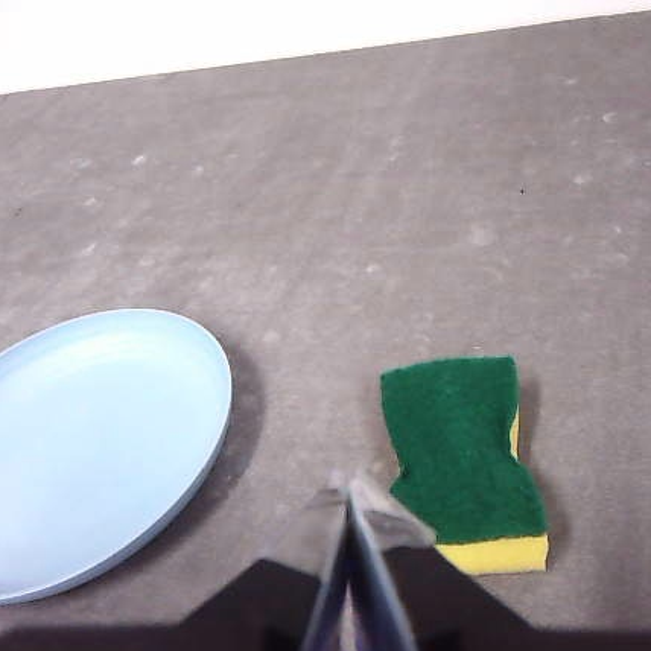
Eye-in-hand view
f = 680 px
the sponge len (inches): 4.0
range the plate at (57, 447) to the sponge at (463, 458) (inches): 9.7
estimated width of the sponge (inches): 2.3
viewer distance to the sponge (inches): 11.9
